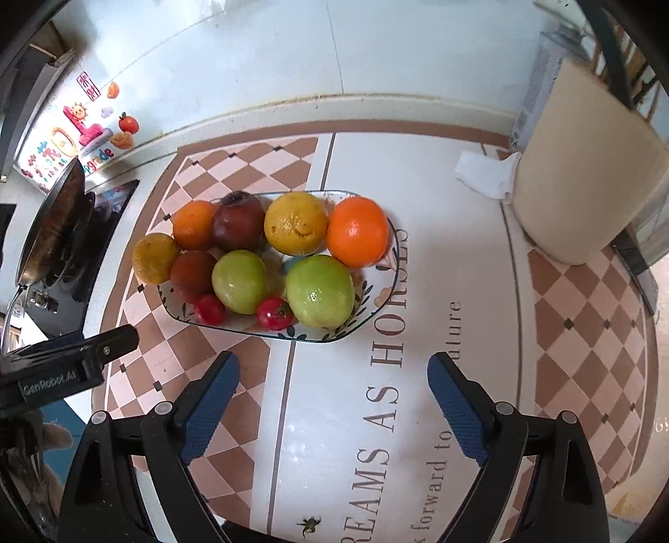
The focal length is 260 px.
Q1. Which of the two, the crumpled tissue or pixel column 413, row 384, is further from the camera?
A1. The crumpled tissue

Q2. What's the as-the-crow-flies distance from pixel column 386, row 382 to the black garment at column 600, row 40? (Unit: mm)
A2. No black garment in this image

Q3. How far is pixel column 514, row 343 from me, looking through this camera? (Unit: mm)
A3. 203 mm

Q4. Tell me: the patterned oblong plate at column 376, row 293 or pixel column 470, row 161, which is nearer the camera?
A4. The patterned oblong plate at column 376, row 293

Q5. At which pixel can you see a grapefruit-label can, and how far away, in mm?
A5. Not visible

